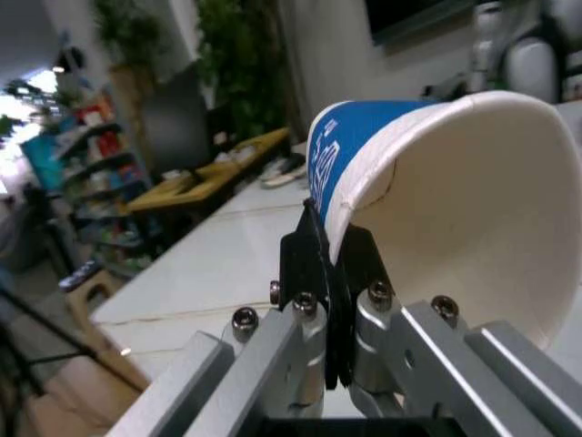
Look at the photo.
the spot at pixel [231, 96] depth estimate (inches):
110.9
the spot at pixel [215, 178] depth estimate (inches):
63.7
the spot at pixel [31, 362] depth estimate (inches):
47.3
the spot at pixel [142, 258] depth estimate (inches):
122.8
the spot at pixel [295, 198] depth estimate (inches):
32.1
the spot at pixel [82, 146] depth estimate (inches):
126.0
